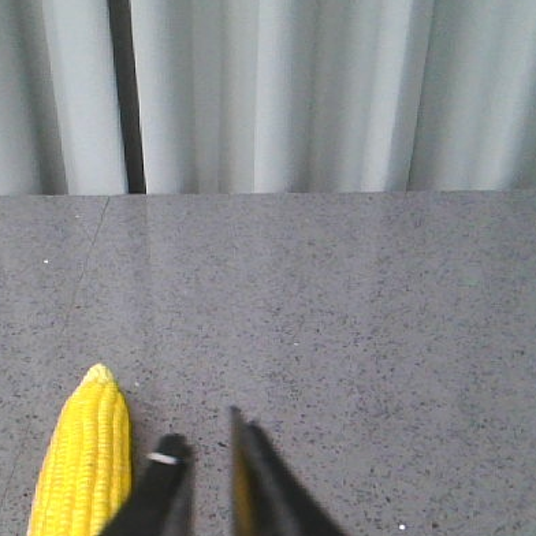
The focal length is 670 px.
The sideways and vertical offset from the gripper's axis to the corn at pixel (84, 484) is 6.2 centimeters left and 13.1 centimeters down.
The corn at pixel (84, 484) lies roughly 23.0 centimeters from the fingertips.
